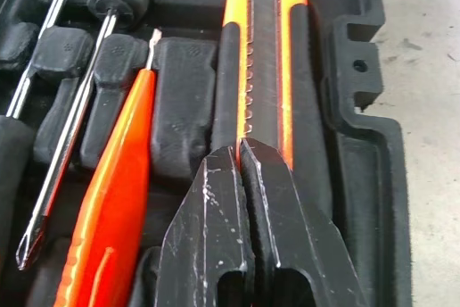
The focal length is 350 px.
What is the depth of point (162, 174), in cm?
11.0
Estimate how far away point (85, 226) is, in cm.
9.1
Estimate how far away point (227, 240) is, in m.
0.06
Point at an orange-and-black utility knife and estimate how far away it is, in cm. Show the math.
Location: (266, 18)
Endpoints: (221, 50), (304, 62)
Apparent span = √((304 − 221)² + (62 − 50)²) = 84 px
Physical span ≈ 2.8 cm
Distance from the camera = focal length × physical span ÷ apparent span = 350 × 2.8 ÷ 84 = 11.7 cm
